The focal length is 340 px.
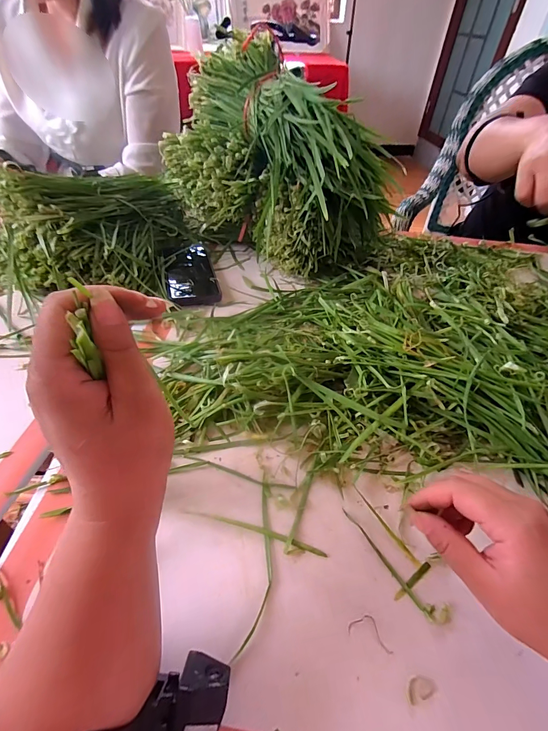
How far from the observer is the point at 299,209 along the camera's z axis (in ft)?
1.654

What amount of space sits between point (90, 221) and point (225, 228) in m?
0.219

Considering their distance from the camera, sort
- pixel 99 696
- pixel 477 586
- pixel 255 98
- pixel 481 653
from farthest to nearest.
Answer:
pixel 255 98 > pixel 481 653 > pixel 477 586 > pixel 99 696

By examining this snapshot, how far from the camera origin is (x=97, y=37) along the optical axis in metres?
0.719

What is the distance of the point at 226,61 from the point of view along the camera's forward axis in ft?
1.692

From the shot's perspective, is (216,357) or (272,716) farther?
(216,357)

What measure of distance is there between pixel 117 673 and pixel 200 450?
0.194 metres

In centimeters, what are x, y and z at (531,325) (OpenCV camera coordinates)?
(35.0, -5.4, 46.8)

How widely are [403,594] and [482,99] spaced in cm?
145.1

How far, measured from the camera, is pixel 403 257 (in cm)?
62.0

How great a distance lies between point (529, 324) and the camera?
18.59 inches

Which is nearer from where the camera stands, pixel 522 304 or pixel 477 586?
pixel 477 586

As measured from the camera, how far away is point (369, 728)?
233mm

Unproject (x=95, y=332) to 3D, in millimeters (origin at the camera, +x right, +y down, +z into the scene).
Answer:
(-93, -17, 180)

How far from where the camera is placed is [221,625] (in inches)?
10.30

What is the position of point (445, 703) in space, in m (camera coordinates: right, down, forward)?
(0.120, 0.237, 0.242)

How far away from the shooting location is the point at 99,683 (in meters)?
0.174

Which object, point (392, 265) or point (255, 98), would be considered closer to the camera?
point (255, 98)

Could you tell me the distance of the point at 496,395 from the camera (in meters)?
0.372

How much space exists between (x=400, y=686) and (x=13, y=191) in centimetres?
66.5

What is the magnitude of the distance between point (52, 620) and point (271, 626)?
0.162 meters

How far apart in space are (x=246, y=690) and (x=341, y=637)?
7.6 centimetres

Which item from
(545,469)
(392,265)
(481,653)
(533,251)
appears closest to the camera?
(481,653)
